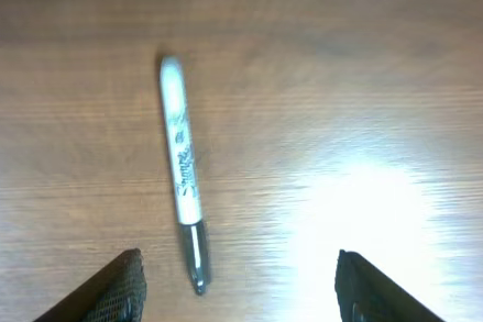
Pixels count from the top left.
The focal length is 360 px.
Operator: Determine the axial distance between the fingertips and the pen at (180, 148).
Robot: Around 9.6 cm forward.
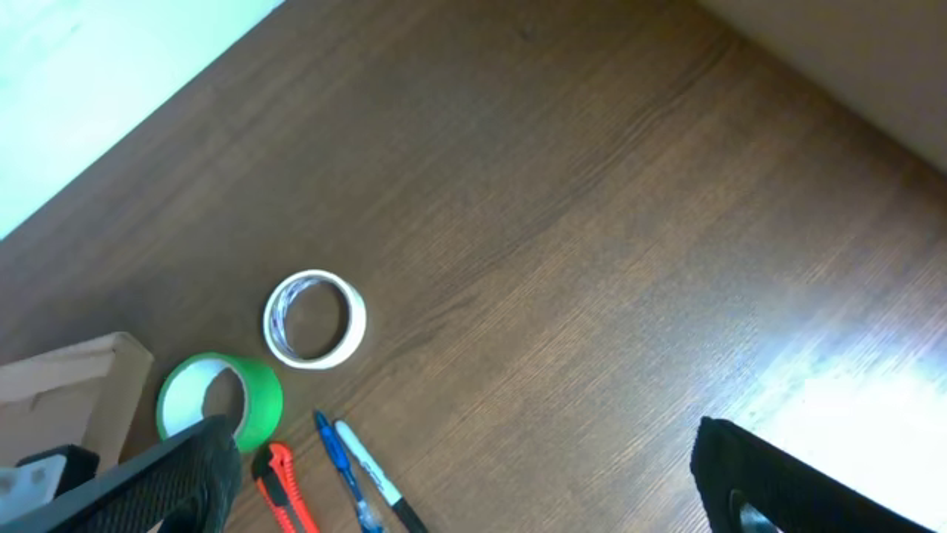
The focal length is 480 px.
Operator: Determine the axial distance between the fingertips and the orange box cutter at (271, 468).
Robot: Around 23.8 cm forward.
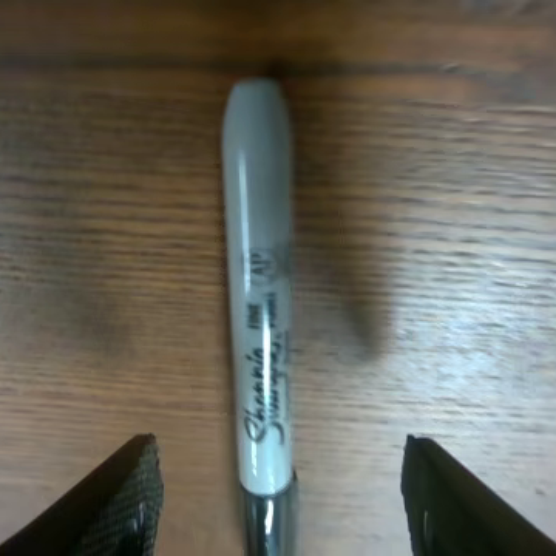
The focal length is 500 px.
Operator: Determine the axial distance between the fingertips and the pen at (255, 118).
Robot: Around 0.8 cm forward.
